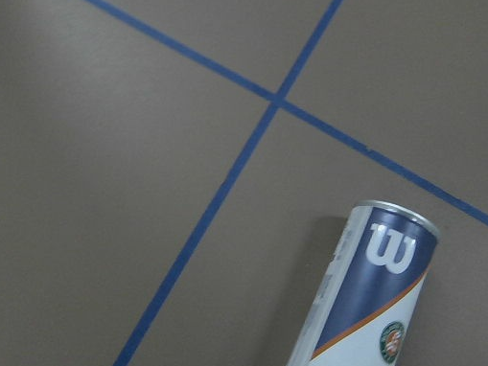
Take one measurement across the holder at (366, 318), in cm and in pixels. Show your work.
Real size ≈ 7.2 cm
Edges: (315, 295), (405, 334)
Size in pixels = √((405 − 315)² + (334 − 295)²) = 98 px
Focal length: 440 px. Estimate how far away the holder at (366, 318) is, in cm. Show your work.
Distance = focal length × real size ÷ size in pixels = 440 × 7.2 ÷ 98 = 32.3 cm
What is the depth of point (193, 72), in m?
0.450
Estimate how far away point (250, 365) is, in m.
0.379
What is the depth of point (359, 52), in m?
0.483
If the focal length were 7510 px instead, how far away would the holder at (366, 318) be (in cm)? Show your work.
Distance = focal length × real size ÷ size in pixels = 7510 × 7.2 ÷ 98 = 551.8 cm
